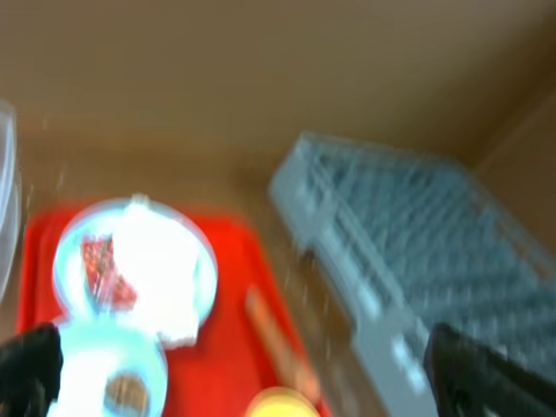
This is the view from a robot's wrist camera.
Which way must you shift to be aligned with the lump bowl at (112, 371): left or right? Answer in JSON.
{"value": "left"}
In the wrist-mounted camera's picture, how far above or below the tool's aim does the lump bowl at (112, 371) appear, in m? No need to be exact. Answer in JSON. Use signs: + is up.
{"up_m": -0.22}
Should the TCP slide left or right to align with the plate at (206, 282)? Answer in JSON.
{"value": "left"}
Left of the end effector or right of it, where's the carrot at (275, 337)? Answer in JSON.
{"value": "right"}
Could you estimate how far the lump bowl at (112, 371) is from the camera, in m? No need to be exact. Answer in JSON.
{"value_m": 0.35}
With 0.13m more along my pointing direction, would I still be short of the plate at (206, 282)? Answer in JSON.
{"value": true}
